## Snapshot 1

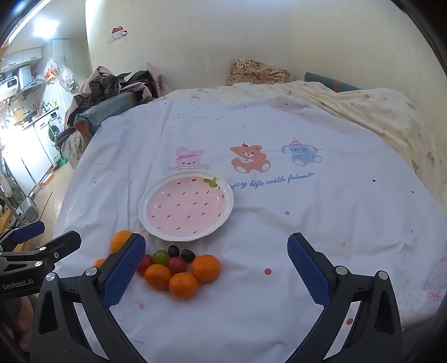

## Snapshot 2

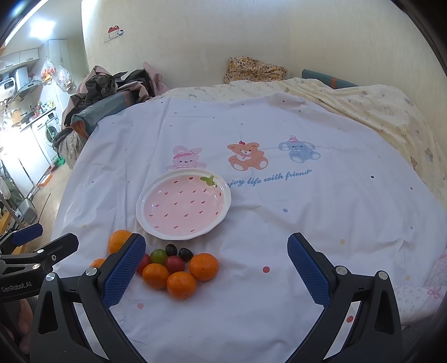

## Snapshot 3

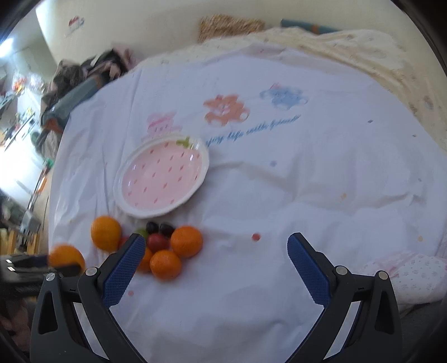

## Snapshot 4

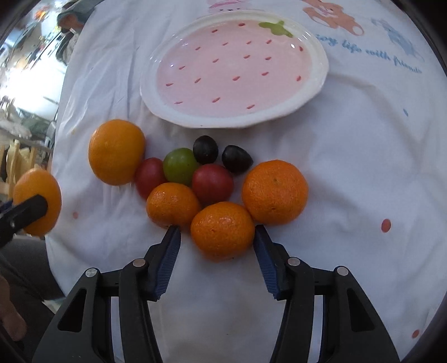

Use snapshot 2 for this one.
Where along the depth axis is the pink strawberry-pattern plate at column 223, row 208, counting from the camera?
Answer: Approximately 12.8 inches
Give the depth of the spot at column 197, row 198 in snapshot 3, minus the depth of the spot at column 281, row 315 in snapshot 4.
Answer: 7.0 inches
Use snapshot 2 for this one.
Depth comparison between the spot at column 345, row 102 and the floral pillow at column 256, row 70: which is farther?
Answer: The floral pillow at column 256, row 70
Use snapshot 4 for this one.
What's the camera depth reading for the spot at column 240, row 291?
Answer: Approximately 4.3 inches
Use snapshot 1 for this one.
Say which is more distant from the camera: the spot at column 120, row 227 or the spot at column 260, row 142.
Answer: The spot at column 260, row 142
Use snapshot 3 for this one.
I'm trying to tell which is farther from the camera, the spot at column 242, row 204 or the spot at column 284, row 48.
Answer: The spot at column 284, row 48
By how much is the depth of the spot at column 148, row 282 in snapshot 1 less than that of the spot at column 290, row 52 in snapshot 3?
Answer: 11.6 inches
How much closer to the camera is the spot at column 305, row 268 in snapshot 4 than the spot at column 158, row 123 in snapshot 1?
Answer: 22.8 inches
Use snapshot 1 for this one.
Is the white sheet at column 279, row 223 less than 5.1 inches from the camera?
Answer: No
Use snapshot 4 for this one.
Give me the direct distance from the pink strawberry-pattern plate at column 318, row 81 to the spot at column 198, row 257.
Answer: Approximately 6.8 inches
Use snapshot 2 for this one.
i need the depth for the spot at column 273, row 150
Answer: Approximately 18.4 inches
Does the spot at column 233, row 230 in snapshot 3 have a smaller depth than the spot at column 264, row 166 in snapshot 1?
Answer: Yes
